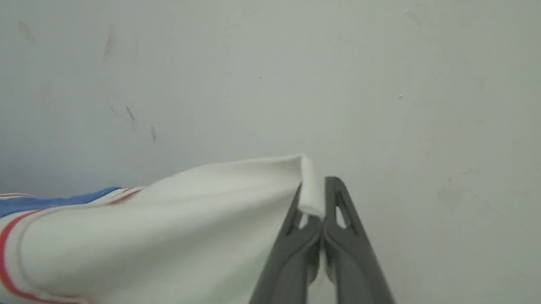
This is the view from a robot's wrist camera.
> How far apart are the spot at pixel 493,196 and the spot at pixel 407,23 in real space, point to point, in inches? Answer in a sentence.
In the real scene, the spot at pixel 493,196 and the spot at pixel 407,23 are separated by 5.9 inches, point to point.
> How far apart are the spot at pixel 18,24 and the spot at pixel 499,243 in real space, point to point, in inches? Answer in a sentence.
In the real scene, the spot at pixel 18,24 and the spot at pixel 499,243 are separated by 16.5 inches, point to point.
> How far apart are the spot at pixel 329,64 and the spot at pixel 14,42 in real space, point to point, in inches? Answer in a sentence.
In the real scene, the spot at pixel 329,64 and the spot at pixel 14,42 are separated by 9.4 inches, point to point.
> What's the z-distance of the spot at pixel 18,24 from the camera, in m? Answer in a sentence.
The spot at pixel 18,24 lies at roughly 0.276 metres from the camera.
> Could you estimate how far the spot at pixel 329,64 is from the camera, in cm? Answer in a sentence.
Along the camera's viewing axis, the spot at pixel 329,64 is 22.8 centimetres out.
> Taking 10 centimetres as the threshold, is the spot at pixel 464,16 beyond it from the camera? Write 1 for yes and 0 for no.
1
